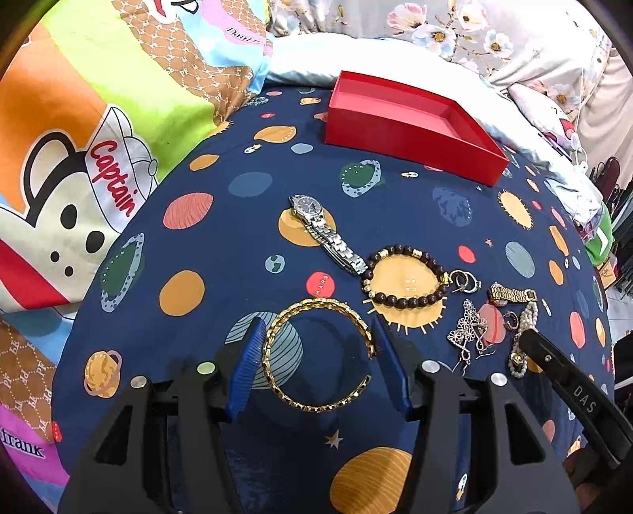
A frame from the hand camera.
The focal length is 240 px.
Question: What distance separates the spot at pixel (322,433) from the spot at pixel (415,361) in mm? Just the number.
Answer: 77

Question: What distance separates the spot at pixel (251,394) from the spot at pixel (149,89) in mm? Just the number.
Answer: 313

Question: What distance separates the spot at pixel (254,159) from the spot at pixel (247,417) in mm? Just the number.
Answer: 234

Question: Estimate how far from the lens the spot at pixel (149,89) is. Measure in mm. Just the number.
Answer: 175

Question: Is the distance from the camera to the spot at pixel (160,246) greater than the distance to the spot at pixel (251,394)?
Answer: Yes

